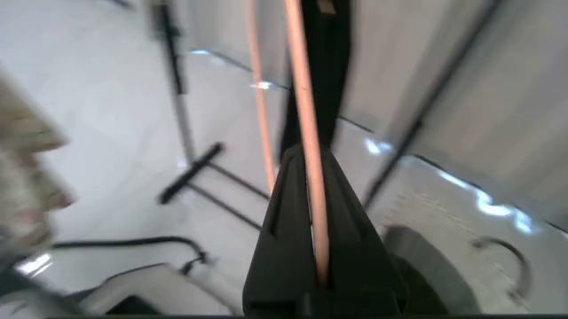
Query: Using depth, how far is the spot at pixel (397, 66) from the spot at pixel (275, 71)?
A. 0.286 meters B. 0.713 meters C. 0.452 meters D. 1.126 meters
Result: B
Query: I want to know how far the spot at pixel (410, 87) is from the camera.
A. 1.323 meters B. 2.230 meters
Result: A
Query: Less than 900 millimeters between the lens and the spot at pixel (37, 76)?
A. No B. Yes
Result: A
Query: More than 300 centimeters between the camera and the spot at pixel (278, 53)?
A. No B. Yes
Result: A
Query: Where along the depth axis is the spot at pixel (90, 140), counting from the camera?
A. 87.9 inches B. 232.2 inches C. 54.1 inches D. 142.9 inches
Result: C
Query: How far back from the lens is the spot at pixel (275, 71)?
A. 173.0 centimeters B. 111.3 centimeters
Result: A
